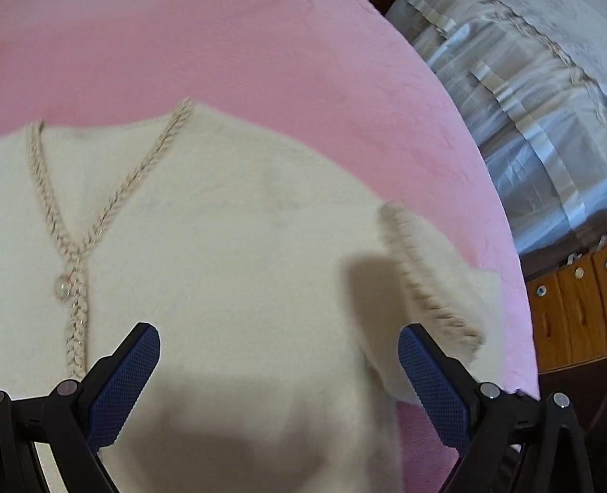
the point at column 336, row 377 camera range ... 23.8 cm
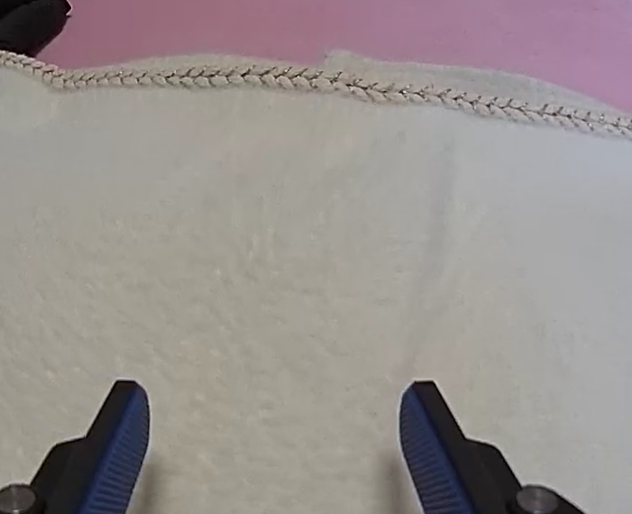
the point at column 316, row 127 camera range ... 26.8 cm
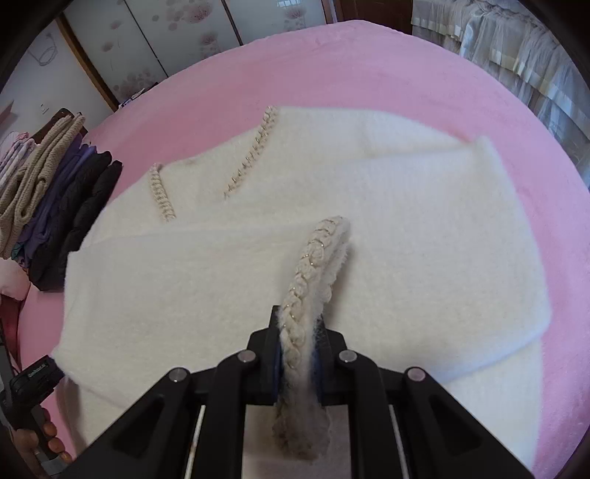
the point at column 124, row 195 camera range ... 25.9 cm
